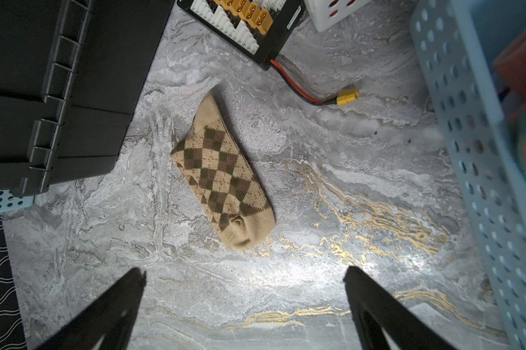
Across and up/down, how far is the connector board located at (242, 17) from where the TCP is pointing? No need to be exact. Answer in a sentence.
Along its own axes, the gripper should go toward the connector board located at (242, 17) by 0 inches to the left and 5 inches up.
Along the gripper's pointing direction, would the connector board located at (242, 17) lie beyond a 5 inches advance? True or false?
True.
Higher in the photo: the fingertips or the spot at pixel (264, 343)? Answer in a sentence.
The fingertips are higher in the photo.
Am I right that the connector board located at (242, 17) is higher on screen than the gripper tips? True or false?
True.
